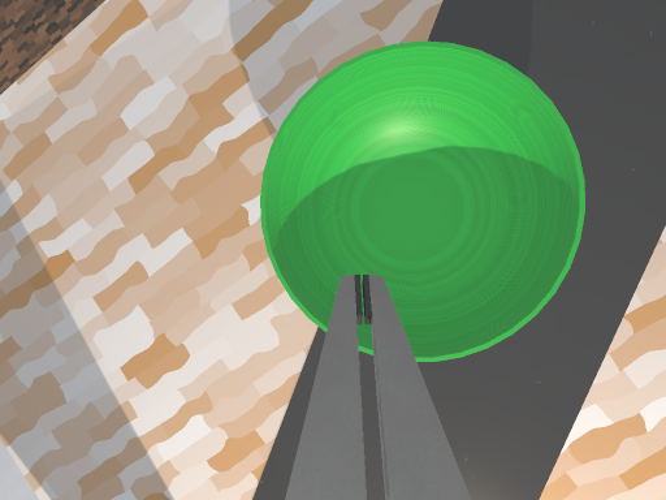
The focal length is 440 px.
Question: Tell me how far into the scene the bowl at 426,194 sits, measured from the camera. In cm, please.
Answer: 34.1 centimeters

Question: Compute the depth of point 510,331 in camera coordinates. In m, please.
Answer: 0.262 meters

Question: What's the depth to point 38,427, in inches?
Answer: 16.2 inches

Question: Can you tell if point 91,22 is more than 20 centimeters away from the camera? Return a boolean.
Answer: true

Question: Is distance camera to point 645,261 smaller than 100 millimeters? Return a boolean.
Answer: false

